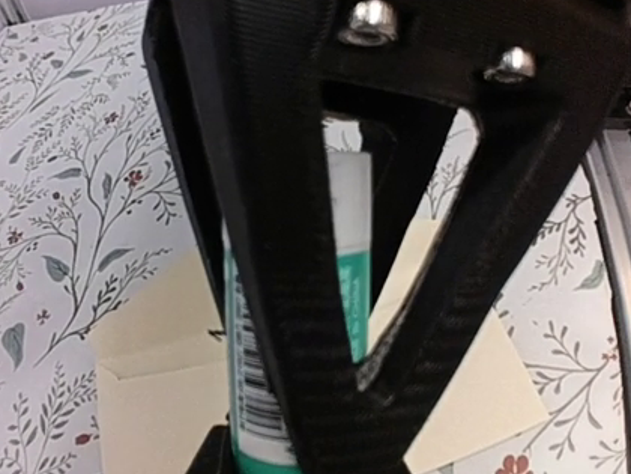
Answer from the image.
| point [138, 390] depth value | 259 millimeters. |
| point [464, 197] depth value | 75 millimeters. |
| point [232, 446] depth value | 83 millimeters. |
